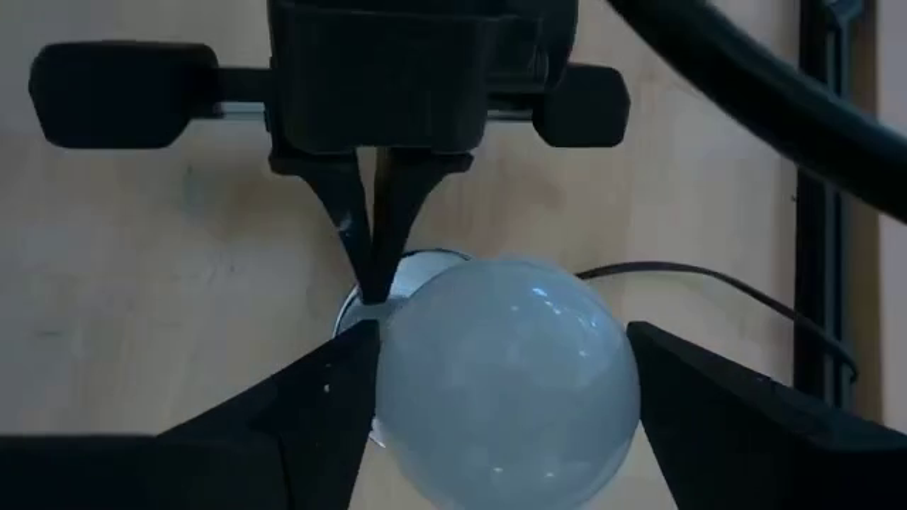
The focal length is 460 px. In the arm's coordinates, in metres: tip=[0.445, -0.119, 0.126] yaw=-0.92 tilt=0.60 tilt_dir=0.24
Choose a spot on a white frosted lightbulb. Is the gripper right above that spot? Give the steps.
White frosted lightbulb: pixel (505, 376)
Spot straight below the gripper: (504, 335)
Error right in the picture ≈ -0.005 m
Error up in the picture ≈ -0.009 m
Picture right, in the arm's axes = (cos(yaw), sin(yaw)) = (cos(-0.92), sin(-0.92)) = (0.606, -0.796)
Picture up, in the arm's axes = (-sin(yaw), cos(yaw)) = (0.796, 0.606)
Move = error right × picture right + error up × picture up = -0.005 × (0.606, -0.796) + (-0.009) × (0.796, 0.606) = (-0.010, -0.001) m
New position = tip + move = (0.445, -0.119) + (-0.010, -0.001) = (0.435, -0.120) m
Distance to move = √((-0.010)² + (-0.001)²) = 0.010 m
Lined up (within 0.02 m)? 0.010 < 0.02, so yes
